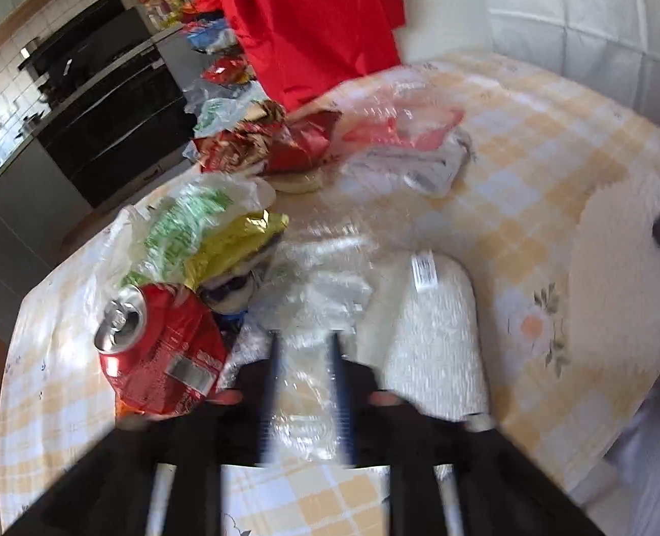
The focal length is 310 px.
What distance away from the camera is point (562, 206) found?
0.771ft

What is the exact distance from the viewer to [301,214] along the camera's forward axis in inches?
12.58

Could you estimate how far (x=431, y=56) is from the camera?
1.685 feet

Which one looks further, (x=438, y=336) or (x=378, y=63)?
(x=378, y=63)

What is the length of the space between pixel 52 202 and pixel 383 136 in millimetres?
2068

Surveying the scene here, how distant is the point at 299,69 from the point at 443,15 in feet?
1.136

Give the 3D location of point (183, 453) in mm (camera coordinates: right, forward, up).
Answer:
(-31, 55, -42)

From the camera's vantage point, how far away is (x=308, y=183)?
33.1 centimetres

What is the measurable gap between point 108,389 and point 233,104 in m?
1.042

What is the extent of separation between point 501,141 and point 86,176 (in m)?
2.043

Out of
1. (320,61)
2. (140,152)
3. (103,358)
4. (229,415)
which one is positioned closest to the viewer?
(229,415)

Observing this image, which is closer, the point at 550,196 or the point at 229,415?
the point at 229,415

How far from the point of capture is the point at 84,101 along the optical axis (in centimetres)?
113.4

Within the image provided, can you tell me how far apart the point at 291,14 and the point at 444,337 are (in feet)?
1.588

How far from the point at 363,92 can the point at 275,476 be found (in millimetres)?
531

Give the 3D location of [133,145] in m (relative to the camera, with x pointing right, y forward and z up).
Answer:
(-1.150, 1.476, 0.725)

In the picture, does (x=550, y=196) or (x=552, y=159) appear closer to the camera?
(x=550, y=196)

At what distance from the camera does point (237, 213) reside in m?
0.234

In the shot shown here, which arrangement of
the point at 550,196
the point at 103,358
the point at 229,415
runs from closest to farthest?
1. the point at 229,415
2. the point at 103,358
3. the point at 550,196

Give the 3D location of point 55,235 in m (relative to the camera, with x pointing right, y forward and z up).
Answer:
(-1.759, 1.425, 0.198)

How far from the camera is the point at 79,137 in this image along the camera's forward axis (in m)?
1.243

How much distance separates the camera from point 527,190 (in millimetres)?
258

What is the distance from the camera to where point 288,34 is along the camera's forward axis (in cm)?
38.5
